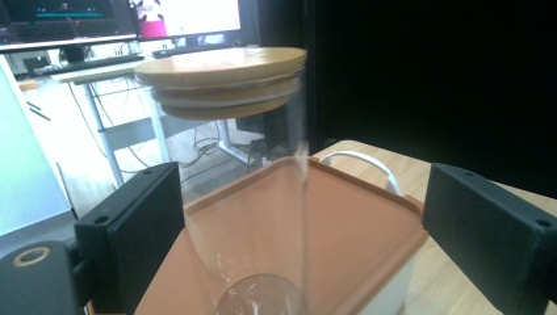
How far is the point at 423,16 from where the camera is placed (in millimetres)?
684

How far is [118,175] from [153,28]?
883mm

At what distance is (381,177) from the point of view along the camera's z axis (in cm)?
48.8

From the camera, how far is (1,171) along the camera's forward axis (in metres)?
1.35

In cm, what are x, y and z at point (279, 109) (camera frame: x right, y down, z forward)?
(0.0, -1.8, 10.4)

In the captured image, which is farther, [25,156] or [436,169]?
[25,156]

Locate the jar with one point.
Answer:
[263,197]

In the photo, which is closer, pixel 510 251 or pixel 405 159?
pixel 510 251

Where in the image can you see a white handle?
(357, 163)

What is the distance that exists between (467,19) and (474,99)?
0.582 ft

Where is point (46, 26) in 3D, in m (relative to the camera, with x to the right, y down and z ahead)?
(-1.105, -0.625, 1.348)

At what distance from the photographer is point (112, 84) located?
1.76 m

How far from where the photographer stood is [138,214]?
2.77 inches

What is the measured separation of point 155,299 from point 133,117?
196.9cm

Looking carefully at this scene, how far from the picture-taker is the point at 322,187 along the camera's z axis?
1.001ft

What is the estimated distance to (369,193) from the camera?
288 mm

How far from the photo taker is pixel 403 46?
748mm

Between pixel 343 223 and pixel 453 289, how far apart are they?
0.480 ft

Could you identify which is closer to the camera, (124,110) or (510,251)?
(510,251)
